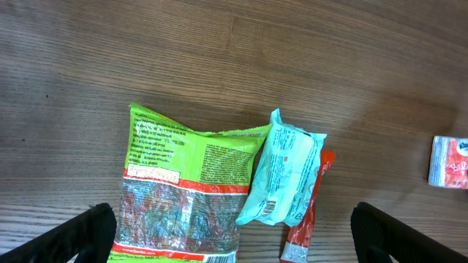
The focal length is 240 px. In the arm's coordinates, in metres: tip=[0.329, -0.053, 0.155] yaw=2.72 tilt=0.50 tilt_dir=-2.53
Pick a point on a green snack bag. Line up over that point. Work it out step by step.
Green snack bag: at (187, 170)
Spot straight below the gripper: (195, 161)
Error right in the image ≈ -0.007 m
Error up in the image ≈ -0.009 m
Image right, in the arm's axes = (cos(yaw), sin(yaw)) = (cos(2.72), sin(2.72)) = (-0.912, 0.409)
Image up, in the arm's axes = (-sin(yaw), cos(yaw)) = (-0.409, -0.912)
Move = error right · image right + error up · image up = -0.007 · (-0.912, 0.409) + (-0.009) · (-0.409, -0.912) = (0.010, 0.005) m
Goal = tip + move = (0.329, -0.053) + (0.010, 0.005) = (0.339, -0.048) m
Length of the move = √(0.010² + 0.005²) = 0.011 m
Already lined up (within 0.02 m)? 0.011 < 0.02, so yes
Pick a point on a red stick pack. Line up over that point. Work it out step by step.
Red stick pack: at (297, 243)
Spot straight below the gripper: (195, 161)
Error right in the image ≈ 0.124 m
Error up in the image ≈ -0.105 m
Image right, in the arm's axes = (cos(yaw), sin(yaw)) = (cos(2.72), sin(2.72)) = (-0.912, 0.409)
Image up, in the arm's axes = (-sin(yaw), cos(yaw)) = (-0.409, -0.912)
Move = error right · image right + error up · image up = 0.124 · (-0.912, 0.409) + (-0.105) · (-0.409, -0.912) = (-0.070, 0.146) m
Goal = tip + move = (0.329, -0.053) + (-0.070, 0.146) = (0.259, 0.093) m
Length of the move = √((-0.070)² + 0.146²) = 0.162 m
Already lined up (within 0.02 m)? 0.162 ≥ 0.02, so no
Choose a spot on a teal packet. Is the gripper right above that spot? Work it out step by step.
Teal packet: at (276, 204)
Spot straight below the gripper: (195, 161)
Error right in the image ≈ 0.083 m
Error up in the image ≈ -0.046 m
Image right, in the arm's axes = (cos(yaw), sin(yaw)) = (cos(2.72), sin(2.72)) = (-0.912, 0.409)
Image up, in the arm's axes = (-sin(yaw), cos(yaw)) = (-0.409, -0.912)
Move = error right · image right + error up · image up = 0.083 · (-0.912, 0.409) + (-0.046) · (-0.409, -0.912) = (-0.057, 0.076) m
Goal = tip + move = (0.329, -0.053) + (-0.057, 0.076) = (0.272, 0.023) m
Length of the move = √((-0.057)² + 0.076²) = 0.095 m
Lined up (within 0.02 m)? 0.095 ≥ 0.02, so no
